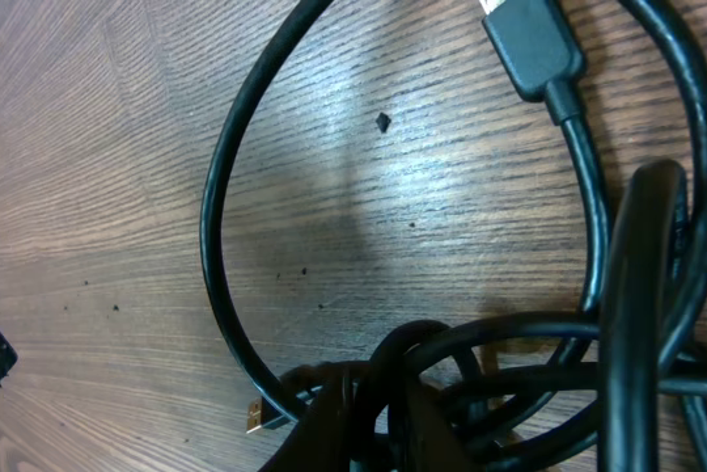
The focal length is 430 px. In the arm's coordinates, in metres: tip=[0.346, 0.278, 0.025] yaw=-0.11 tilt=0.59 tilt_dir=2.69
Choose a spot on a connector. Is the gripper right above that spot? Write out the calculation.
Connector: at (528, 28)
Going straight down, the gripper lands at: (375, 390)
Gap right in the picture ≈ 0.020 m
Gap up in the picture ≈ 0.078 m
Picture right, in the arm's axes = (cos(yaw), sin(yaw)) = (cos(-0.11), sin(-0.11)) = (0.994, -0.110)
Picture up, in the arm's axes = (-sin(yaw), cos(yaw)) = (0.110, 0.994)
Move = gap right × picture right + gap up × picture up = 0.020 × (0.994, -0.110) + 0.078 × (0.110, 0.994) = (0.028, 0.075) m
Target = tip + move = (0.346, 0.278) + (0.028, 0.075) = (0.374, 0.353) m
Distance to move = √(0.028² + 0.075²) = 0.080 m
Lined up (within 0.02 m)? 0.080 ≥ 0.02, so no
